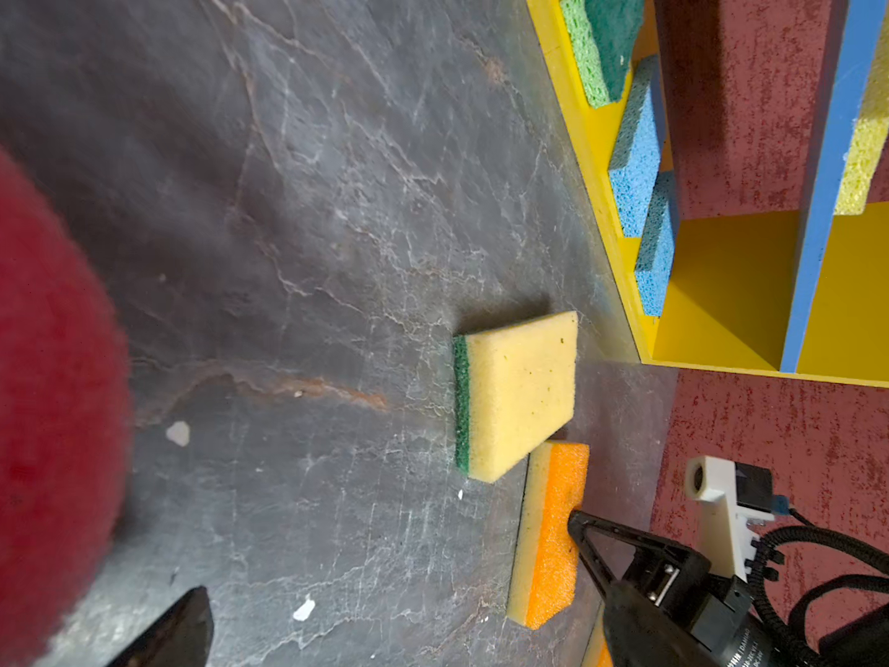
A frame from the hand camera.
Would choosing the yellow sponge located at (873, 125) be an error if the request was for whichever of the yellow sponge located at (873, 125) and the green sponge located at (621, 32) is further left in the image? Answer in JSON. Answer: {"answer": "yes"}
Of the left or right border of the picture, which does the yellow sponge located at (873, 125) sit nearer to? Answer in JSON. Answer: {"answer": "right"}
